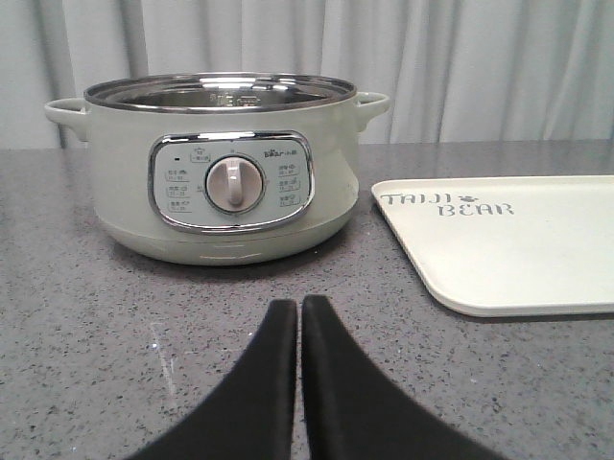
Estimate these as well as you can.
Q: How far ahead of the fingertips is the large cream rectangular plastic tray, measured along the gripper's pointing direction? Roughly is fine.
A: 27 centimetres from the fingertips.
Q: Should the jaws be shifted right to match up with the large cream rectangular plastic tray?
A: yep
